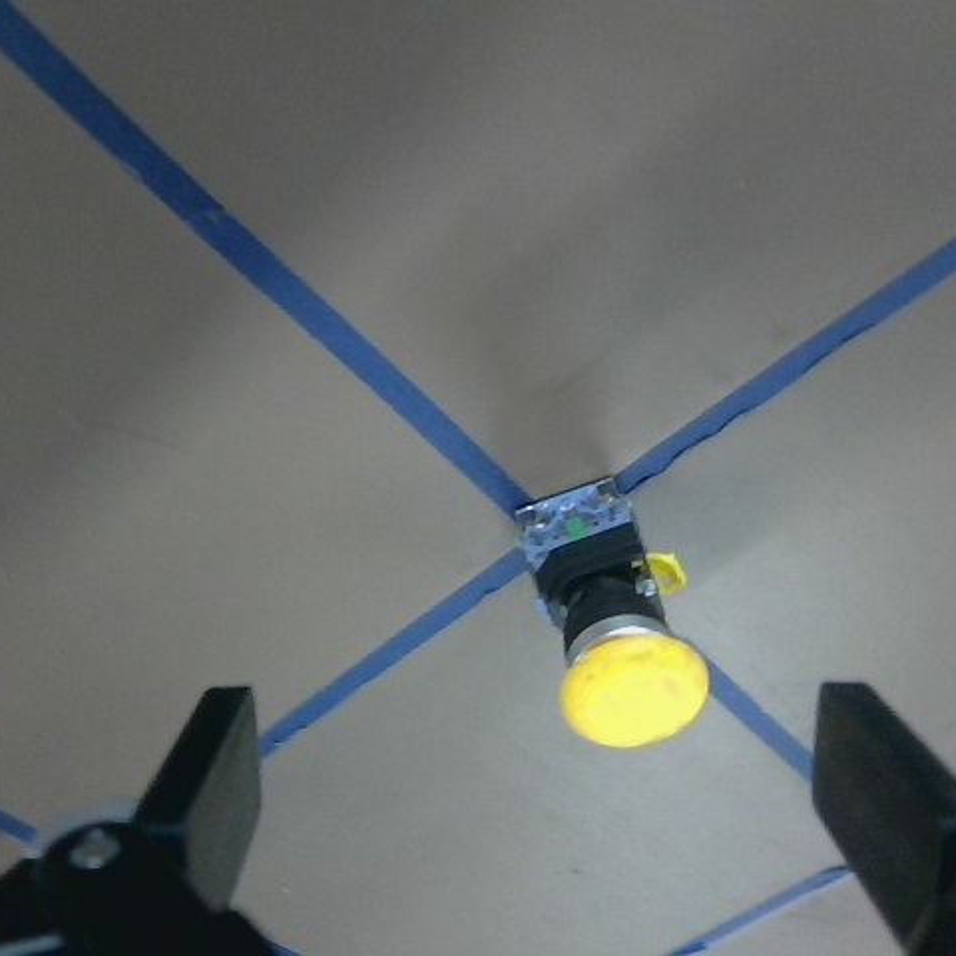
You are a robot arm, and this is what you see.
> How far should the hand move laterally to line up with the button @ (x=610, y=642) (inches)? Answer in a sentence.
In the left-right direction, the button @ (x=610, y=642) is displaced from the claw by 0.9 in right.
> Report the distance the button @ (x=610, y=642) lies ahead of the fingertips along the gripper's heading. Use inches. Answer in a sentence.
Projected onto the approach axis, the distance from the fingertips to the button @ (x=610, y=642) comes to 2.8 in.
